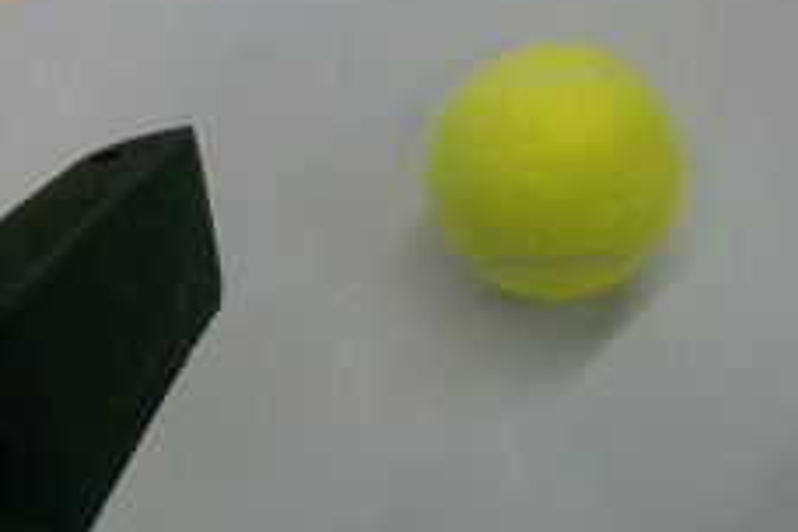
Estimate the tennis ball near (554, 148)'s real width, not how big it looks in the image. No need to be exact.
6 cm
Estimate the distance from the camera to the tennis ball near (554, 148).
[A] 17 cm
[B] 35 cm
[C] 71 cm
[A]
